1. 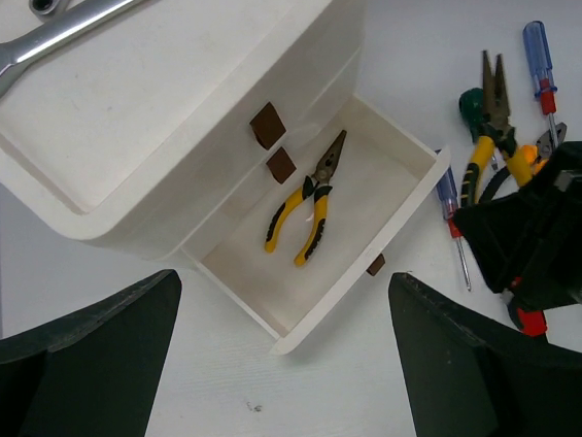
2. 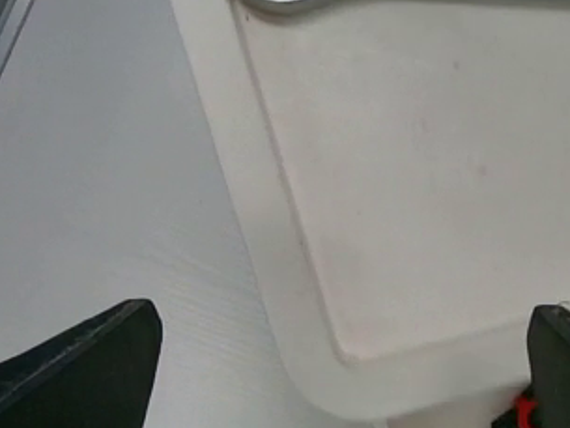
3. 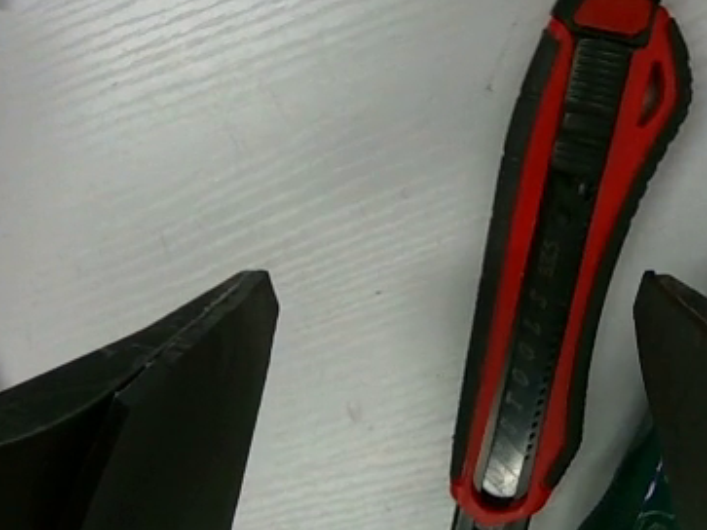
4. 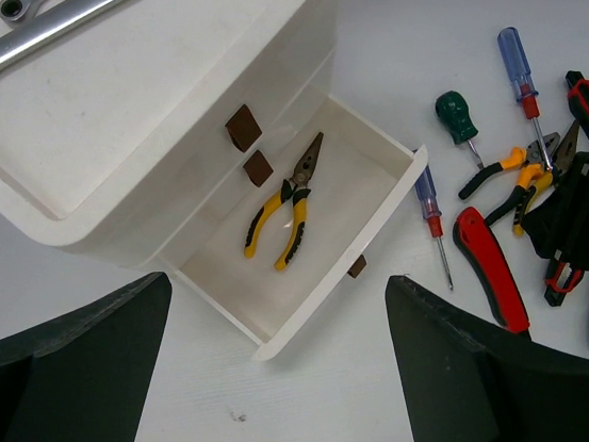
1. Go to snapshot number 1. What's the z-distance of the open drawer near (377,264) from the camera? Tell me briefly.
402 mm, roughly.
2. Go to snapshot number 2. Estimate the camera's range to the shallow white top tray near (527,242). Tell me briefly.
209 mm or so.
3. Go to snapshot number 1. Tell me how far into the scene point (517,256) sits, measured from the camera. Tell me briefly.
211 mm or so.
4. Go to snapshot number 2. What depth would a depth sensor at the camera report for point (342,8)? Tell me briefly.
216 mm, roughly.
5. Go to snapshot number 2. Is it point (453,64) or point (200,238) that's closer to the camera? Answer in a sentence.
I'd say point (453,64).
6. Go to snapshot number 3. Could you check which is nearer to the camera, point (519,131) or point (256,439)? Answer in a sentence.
The closer one is point (519,131).
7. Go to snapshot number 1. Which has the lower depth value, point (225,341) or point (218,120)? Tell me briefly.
Point (218,120), by the look of it.
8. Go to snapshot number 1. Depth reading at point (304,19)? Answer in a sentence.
The depth is 244 mm.
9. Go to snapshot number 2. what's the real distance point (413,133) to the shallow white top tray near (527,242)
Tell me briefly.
Somewhere around 46 mm.
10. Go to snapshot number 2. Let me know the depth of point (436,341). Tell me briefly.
Estimated at 205 mm.
